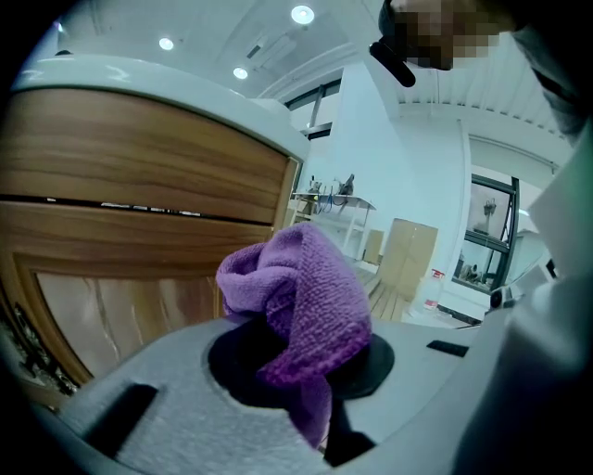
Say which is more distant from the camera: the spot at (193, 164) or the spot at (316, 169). The spot at (316, 169)
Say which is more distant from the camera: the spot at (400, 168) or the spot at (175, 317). The spot at (400, 168)
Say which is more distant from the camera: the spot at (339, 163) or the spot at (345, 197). The spot at (339, 163)
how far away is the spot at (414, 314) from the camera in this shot 3.8 ft
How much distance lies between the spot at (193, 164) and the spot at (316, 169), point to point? 11.1 ft
